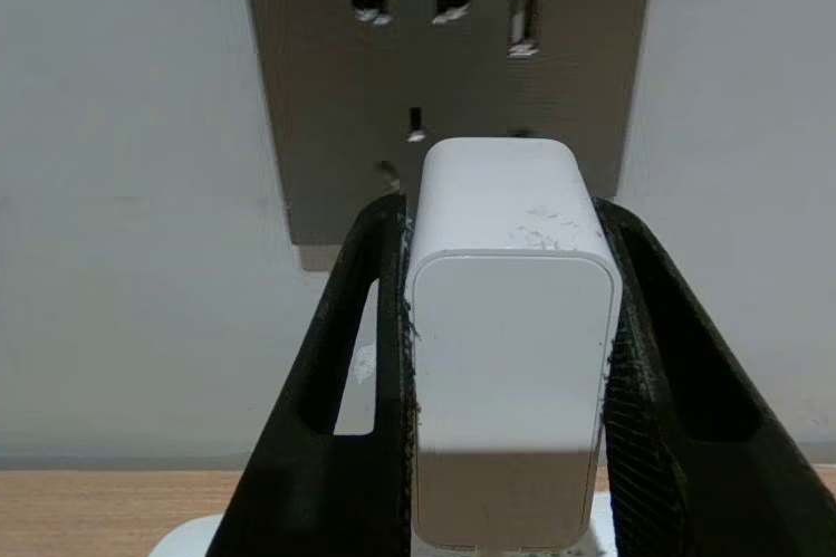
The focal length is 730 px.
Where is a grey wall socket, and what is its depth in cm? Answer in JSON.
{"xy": [445, 53], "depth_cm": 17.6}
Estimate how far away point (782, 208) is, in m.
0.220
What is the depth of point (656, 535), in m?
0.082
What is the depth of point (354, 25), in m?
0.172
